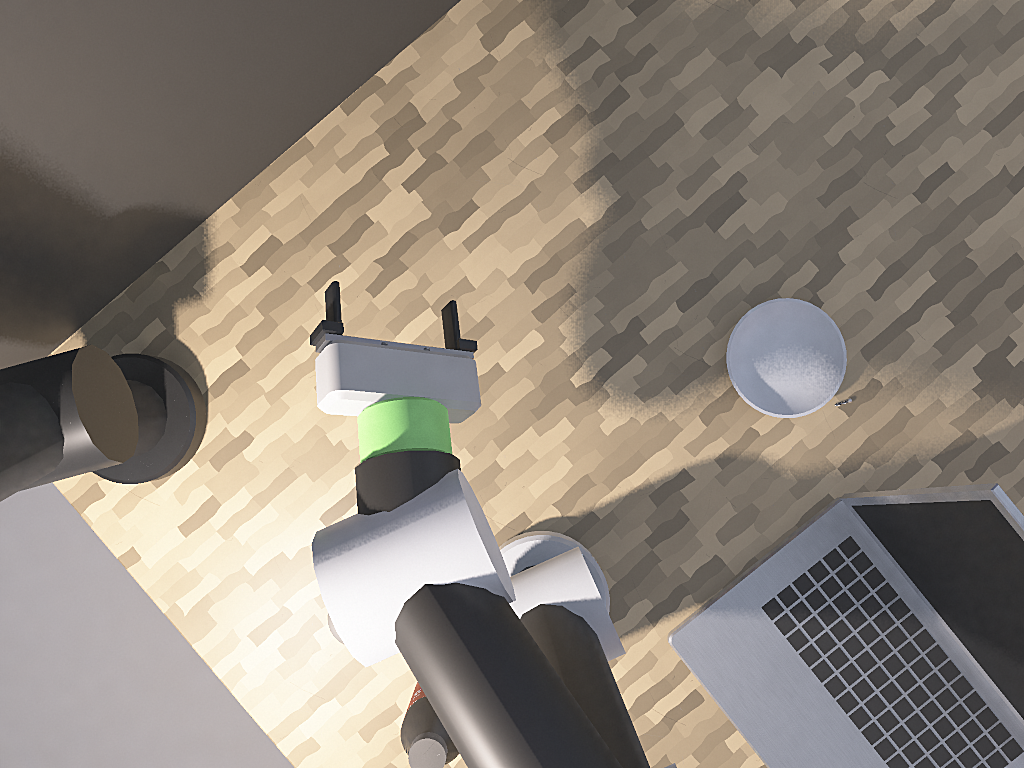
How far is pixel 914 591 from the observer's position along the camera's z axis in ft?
2.645

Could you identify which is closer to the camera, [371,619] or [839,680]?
[371,619]

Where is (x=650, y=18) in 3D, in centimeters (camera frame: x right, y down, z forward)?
(13.9, -36.6, 83.6)

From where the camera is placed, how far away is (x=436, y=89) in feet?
2.739

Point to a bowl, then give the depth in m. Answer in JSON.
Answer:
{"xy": [786, 358], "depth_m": 0.821}

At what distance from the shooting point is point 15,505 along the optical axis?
150.8 centimetres

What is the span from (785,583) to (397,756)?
414mm

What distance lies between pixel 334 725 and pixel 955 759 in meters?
0.601

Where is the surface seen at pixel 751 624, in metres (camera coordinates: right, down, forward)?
(0.232, 0.232, 0.806)

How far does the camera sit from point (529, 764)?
453 mm

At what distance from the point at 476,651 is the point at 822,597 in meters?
0.453

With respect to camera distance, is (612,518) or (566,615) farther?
(612,518)

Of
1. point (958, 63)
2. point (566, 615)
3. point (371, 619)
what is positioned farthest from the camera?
point (958, 63)

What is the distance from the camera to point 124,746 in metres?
1.495

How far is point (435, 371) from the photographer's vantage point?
61.0cm

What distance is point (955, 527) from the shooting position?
681mm

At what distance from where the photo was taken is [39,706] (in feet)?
4.913

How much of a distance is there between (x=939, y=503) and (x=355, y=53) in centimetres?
64.3
